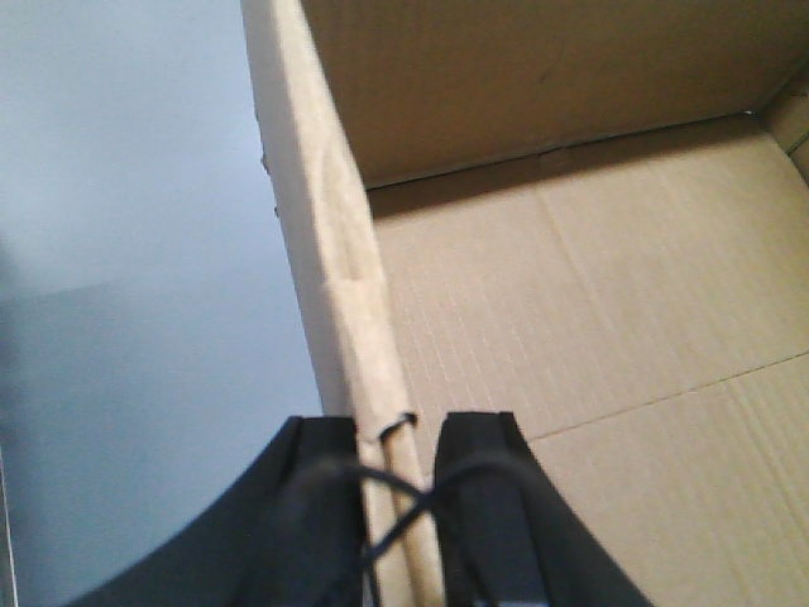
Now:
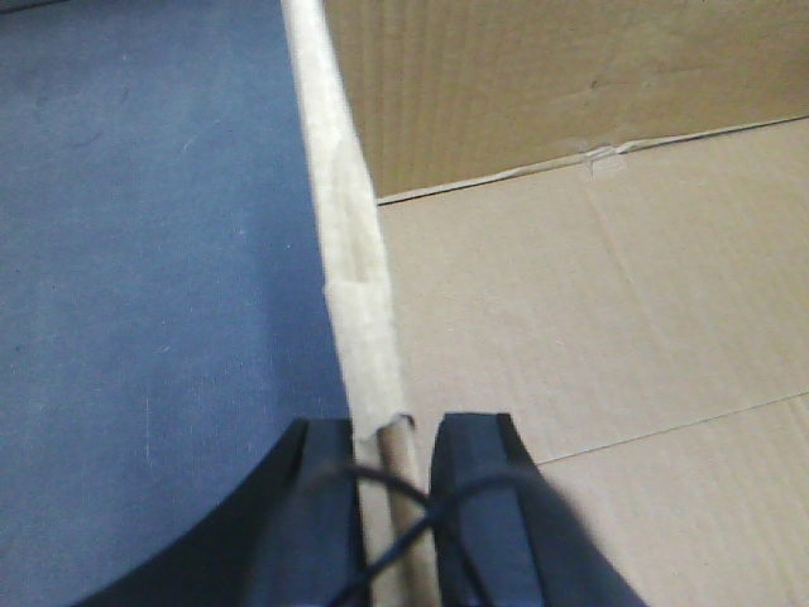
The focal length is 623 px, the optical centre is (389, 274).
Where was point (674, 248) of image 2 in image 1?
[617, 243]
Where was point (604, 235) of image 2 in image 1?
[553, 231]
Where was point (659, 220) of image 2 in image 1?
[602, 216]
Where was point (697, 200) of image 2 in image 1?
[636, 196]
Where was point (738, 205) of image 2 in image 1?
[674, 200]
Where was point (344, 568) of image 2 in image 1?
on the gripper
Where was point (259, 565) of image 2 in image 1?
on the gripper
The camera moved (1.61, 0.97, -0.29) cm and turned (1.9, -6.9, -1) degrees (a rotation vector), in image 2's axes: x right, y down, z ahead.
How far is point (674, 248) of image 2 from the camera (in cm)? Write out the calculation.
In image 1: (617, 243)
Lens distortion: small
Corrected for the turn = (617, 243) rotated by (-1.9, 6.9, 1) degrees = (707, 267)
Disparity in x = 707 - 674 = 33 px
Pixels from centre = 707 - 389 = 318 px
Depth = (focal length * move right - pixels from centre * move ahead) / disparity = (623 * 1.61 - 318 * (-0.29)) / 33 = (1003.03 - (-92.22)) / 33 = 1095.25 / 33 = 33.2 cm
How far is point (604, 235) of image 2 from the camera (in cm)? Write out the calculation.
In image 1: (553, 231)
Lens distortion: small
Corrected for the turn = (553, 231) rotated by (-1.9, 6.9, 1) degrees = (636, 254)
Disparity in x = 636 - 604 = 32 px
Pixels from centre = 636 - 389 = 247 px
Depth = (focal length * move right - pixels from centre * move ahead) / disparity = (623 * 1.61 - 247 * (-0.29)) / 32 = (1003.03 - (-71.63)) / 32 = 1074.66 / 32 = 33.6 cm
